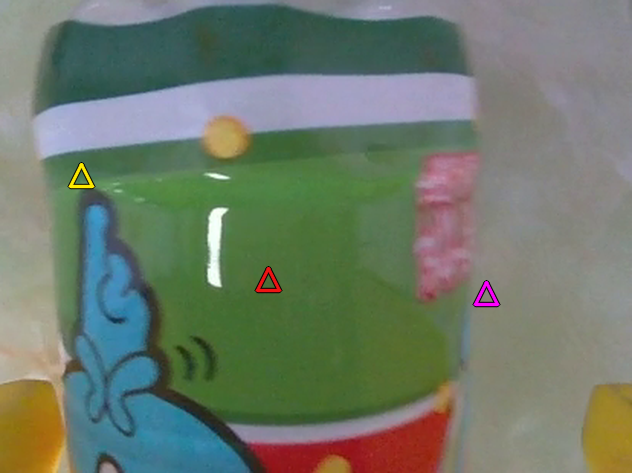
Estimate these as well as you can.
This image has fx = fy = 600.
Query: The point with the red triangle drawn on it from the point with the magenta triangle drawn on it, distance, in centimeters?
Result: Approximately 8.5 cm.
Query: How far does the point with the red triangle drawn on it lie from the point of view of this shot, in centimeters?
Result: Looks like 6.9 cm.
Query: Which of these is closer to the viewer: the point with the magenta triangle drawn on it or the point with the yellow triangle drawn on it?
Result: The closer one is the point with the yellow triangle drawn on it.
